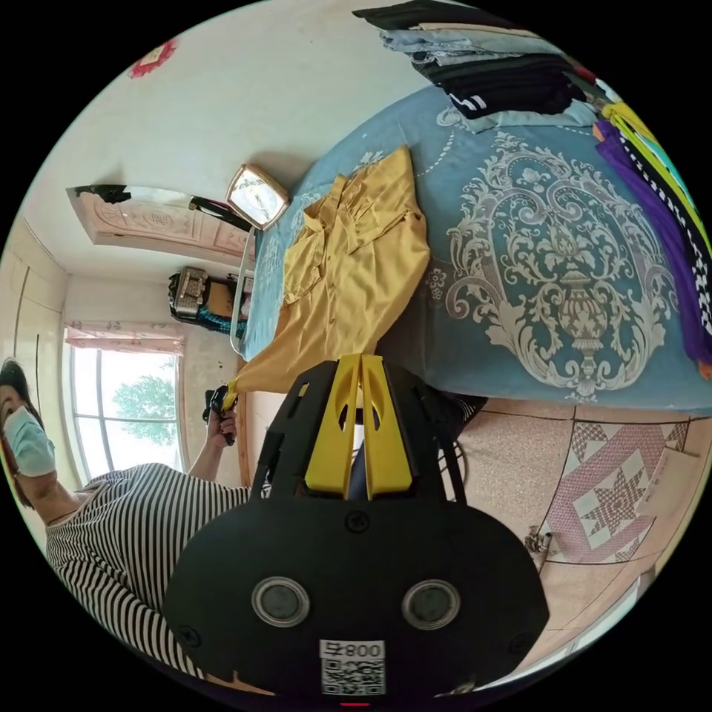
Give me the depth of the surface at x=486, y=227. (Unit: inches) 10.3
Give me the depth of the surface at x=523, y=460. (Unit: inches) 22.9
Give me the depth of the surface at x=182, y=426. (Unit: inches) 101.9
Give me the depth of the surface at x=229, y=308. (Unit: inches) 94.7
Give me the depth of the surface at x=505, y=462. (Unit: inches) 24.9
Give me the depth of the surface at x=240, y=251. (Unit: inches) 74.9
